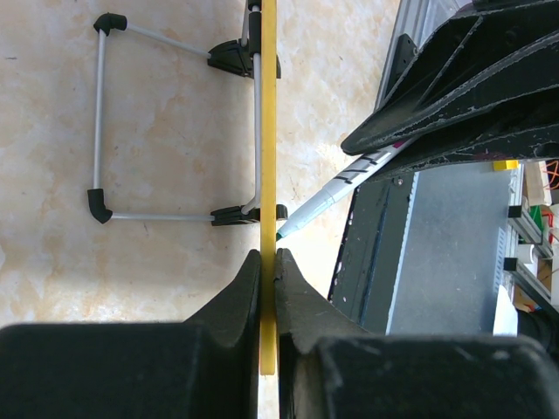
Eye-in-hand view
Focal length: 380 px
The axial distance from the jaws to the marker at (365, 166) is 0.047 m.
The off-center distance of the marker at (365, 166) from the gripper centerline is 0.044 m right.
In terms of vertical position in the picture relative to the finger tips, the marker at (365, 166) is further up.
